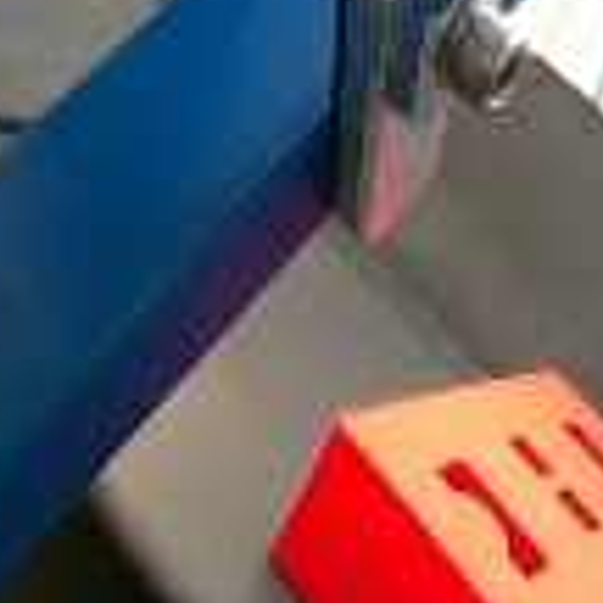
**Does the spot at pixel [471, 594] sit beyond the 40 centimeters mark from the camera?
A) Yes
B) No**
B

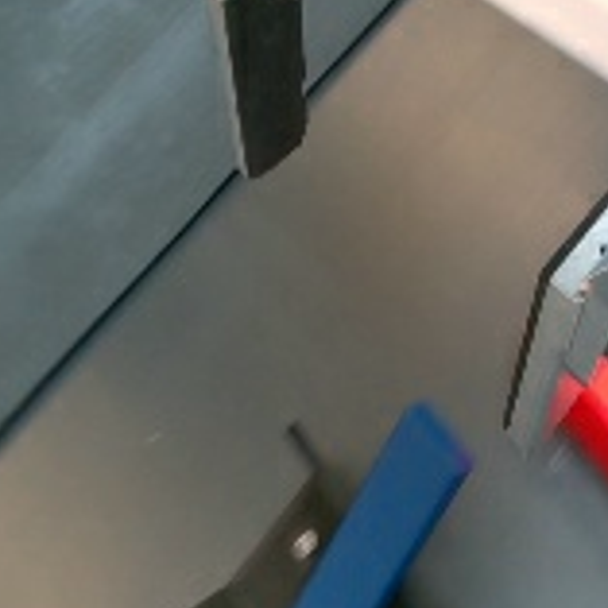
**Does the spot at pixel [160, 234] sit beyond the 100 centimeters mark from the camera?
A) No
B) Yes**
A

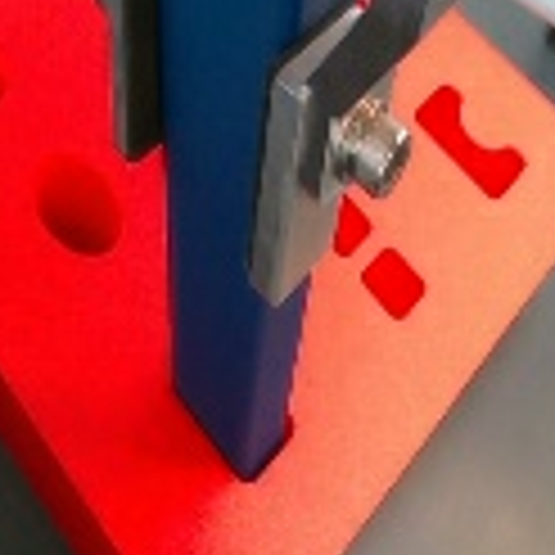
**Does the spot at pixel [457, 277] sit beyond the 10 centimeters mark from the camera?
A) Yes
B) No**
A

